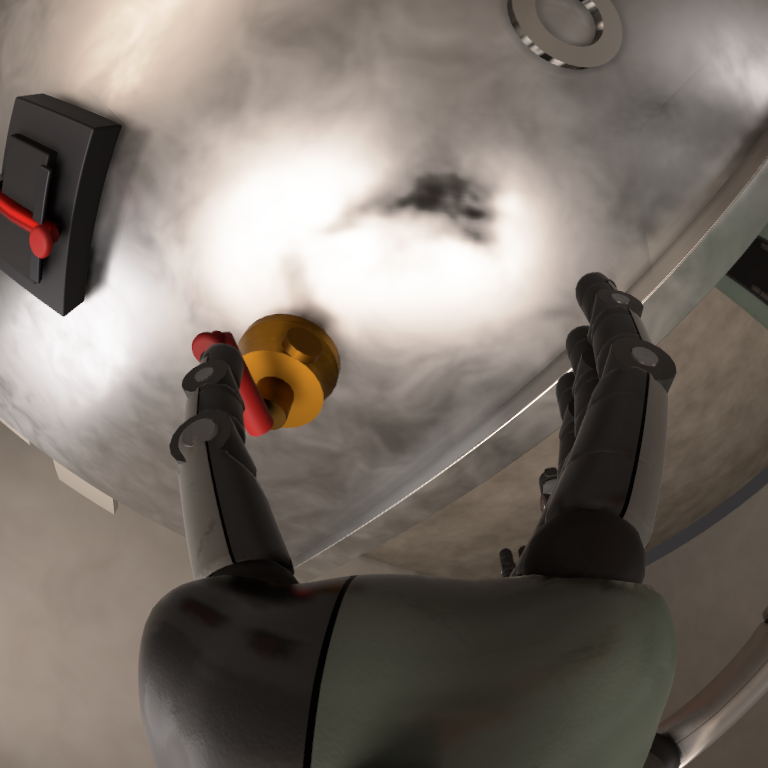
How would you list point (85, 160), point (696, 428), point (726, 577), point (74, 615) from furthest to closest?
point (726, 577), point (696, 428), point (74, 615), point (85, 160)

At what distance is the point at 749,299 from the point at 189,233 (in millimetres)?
905

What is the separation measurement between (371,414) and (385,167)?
0.19m

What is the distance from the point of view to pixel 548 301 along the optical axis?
0.716ft

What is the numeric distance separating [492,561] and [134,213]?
9.345ft

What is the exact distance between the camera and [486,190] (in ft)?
0.58

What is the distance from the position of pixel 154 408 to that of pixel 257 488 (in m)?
0.30

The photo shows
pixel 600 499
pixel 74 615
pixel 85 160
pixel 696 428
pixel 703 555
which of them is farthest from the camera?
pixel 703 555

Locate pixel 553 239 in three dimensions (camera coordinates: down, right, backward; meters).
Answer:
(-0.091, 0.107, -0.191)

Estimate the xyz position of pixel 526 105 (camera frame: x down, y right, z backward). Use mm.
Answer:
(-155, 79, -142)

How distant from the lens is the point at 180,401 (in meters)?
0.29

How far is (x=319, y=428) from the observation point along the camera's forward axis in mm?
305

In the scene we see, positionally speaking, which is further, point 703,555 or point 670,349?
point 703,555

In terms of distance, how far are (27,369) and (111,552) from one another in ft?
5.71

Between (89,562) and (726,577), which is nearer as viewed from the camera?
(89,562)

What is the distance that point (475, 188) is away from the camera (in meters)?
0.18

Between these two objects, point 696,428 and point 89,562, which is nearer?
point 89,562

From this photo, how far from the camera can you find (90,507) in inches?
55.50

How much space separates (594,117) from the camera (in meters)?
0.14

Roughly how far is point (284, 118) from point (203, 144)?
5.4 centimetres

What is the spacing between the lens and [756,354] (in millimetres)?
1111

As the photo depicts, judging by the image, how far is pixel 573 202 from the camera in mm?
175

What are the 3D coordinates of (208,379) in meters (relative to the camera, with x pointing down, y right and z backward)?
(-0.002, -0.062, -0.114)
